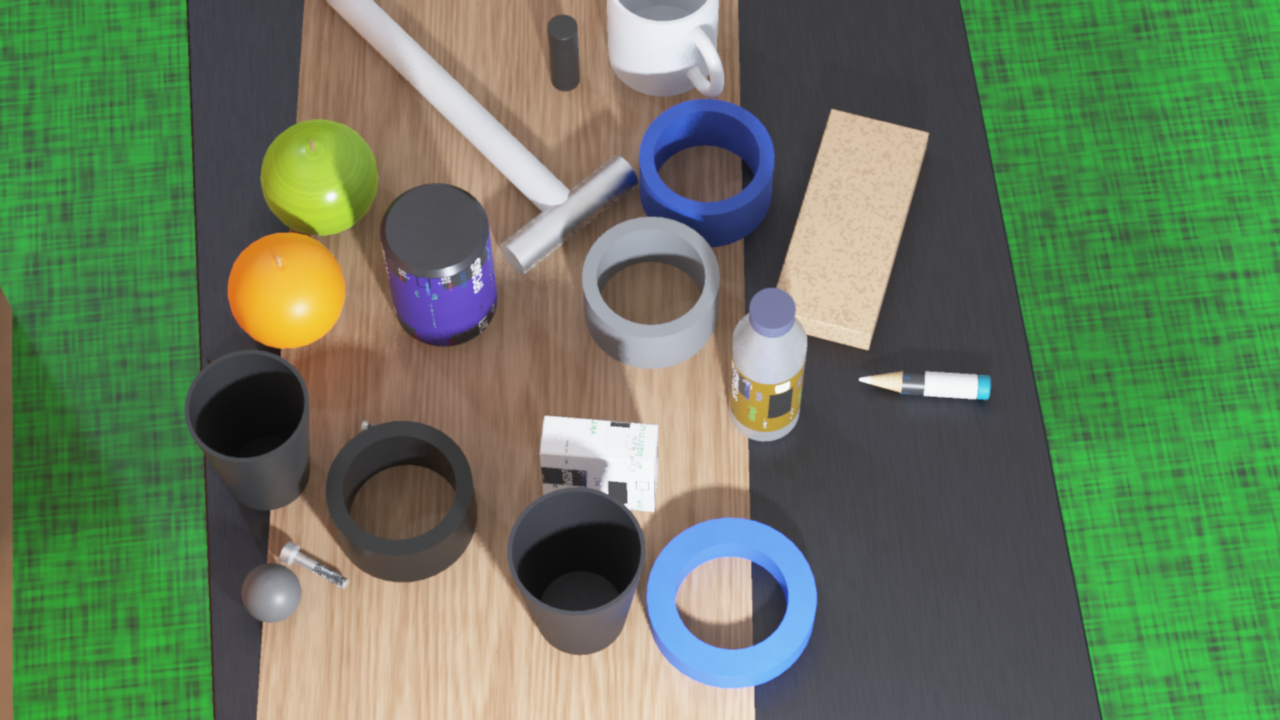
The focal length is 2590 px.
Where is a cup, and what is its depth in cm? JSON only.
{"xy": [577, 566], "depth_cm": 174.9}
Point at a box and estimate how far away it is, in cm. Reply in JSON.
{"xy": [601, 458], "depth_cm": 170.7}
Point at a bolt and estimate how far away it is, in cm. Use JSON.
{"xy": [310, 564], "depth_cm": 175.0}
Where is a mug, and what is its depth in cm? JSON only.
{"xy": [665, 45], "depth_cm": 186.7}
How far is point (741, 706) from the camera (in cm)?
171.6
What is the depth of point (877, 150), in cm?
188.0
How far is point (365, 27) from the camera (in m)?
1.932
